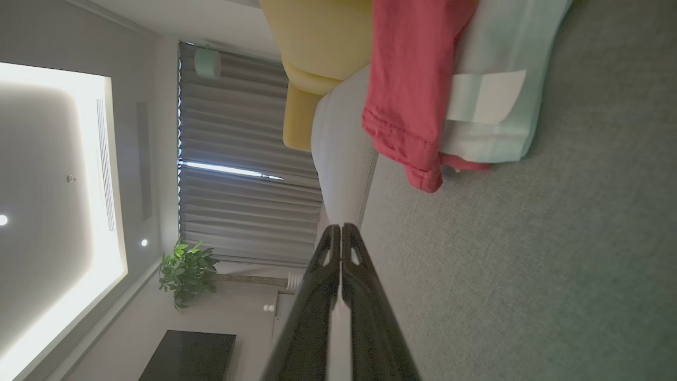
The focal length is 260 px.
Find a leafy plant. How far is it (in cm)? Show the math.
Position in the image: (186, 268)
Edges: (160, 286), (212, 257)
Size in the image = sqrt((212 - 160)^2 + (286 - 257)^2) = 60 px
Actual size ≈ 76.5 cm
Distance from the camera = focal length * actual size / size in the image = 260 * 76.5 / 60 = 331.5 cm
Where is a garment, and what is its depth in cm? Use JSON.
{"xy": [419, 27], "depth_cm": 16.2}
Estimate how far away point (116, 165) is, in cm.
273.3
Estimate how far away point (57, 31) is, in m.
1.79
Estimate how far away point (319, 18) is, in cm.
55.5
